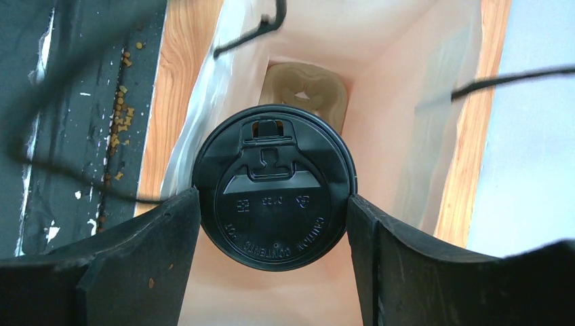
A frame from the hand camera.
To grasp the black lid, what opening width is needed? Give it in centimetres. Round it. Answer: 8
